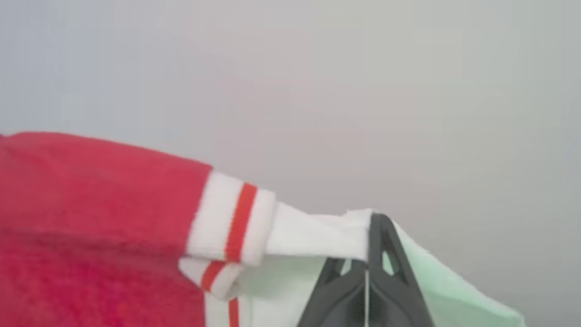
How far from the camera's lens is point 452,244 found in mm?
308

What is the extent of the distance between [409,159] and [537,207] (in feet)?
0.334

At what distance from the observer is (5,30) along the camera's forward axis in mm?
374

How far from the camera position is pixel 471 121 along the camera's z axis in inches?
9.80

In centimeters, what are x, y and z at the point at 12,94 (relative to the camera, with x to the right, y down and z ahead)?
(-27.3, -6.9, 42.3)

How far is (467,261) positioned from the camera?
313mm

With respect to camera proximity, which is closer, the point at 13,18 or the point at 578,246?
the point at 578,246

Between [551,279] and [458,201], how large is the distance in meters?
0.115

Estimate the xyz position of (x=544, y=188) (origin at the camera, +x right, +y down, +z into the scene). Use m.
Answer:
(0.180, 0.018, 0.245)

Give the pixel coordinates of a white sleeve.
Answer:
(308,240)

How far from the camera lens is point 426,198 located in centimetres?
29.2

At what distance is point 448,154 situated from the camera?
0.262 meters

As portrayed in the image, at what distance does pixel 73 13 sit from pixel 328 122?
8.68 inches

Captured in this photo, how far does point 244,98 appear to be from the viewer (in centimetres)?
31.3

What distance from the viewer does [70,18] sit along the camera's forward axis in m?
0.335

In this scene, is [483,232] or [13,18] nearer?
[483,232]

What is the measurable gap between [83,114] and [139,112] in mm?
69
